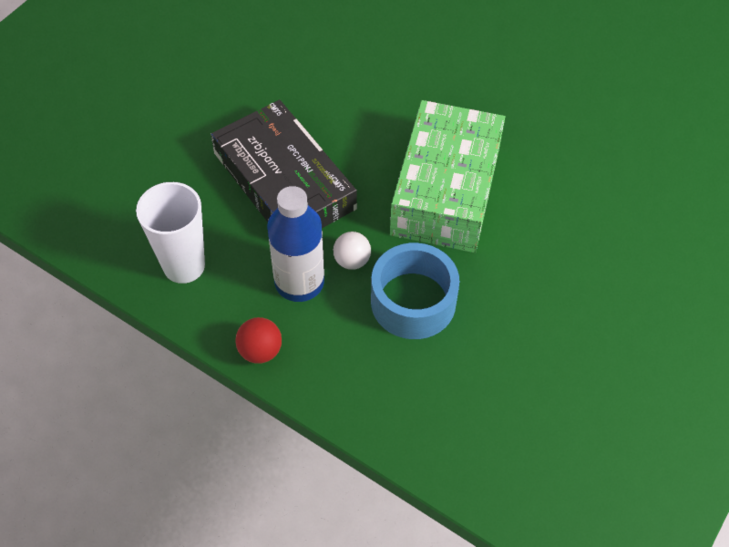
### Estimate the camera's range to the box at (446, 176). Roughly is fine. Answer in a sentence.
The camera sees the box at (446, 176) at a depth of 1145 millimeters.

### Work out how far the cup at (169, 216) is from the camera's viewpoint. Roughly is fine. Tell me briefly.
The cup at (169, 216) sits 1113 millimeters from the camera.

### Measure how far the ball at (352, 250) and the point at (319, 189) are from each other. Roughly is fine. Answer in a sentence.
Measured point to point, the ball at (352, 250) and the point at (319, 189) are 93 millimeters apart.

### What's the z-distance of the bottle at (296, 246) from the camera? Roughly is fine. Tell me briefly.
The depth of the bottle at (296, 246) is 1036 millimeters.

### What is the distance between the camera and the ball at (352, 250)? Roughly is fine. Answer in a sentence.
The estimated depth of the ball at (352, 250) from the camera is 1119 millimeters.

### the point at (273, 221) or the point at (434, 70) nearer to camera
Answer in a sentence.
Between the point at (273, 221) and the point at (434, 70), the one closer to the camera is the point at (273, 221).

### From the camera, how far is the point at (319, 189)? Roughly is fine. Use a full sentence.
The distance between the camera and the point at (319, 189) comes out to 1164 millimeters.

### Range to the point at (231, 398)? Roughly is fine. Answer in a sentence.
The camera sees the point at (231, 398) at a depth of 2004 millimeters.

